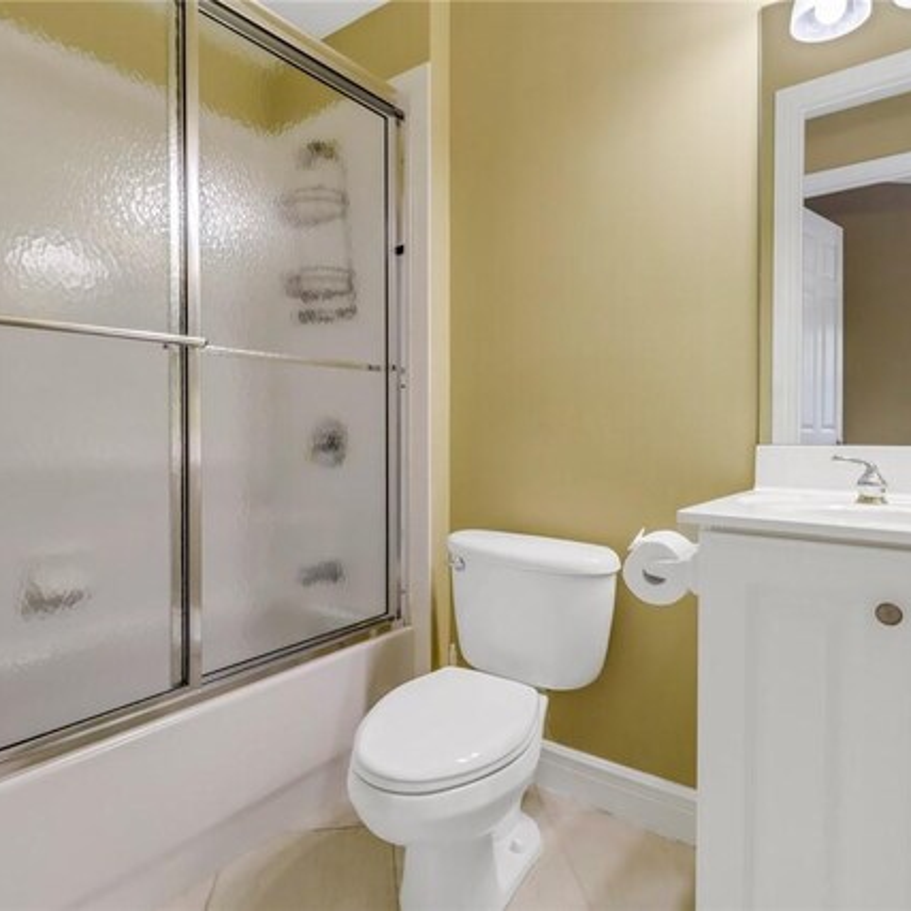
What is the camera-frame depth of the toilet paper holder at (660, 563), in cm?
113.7
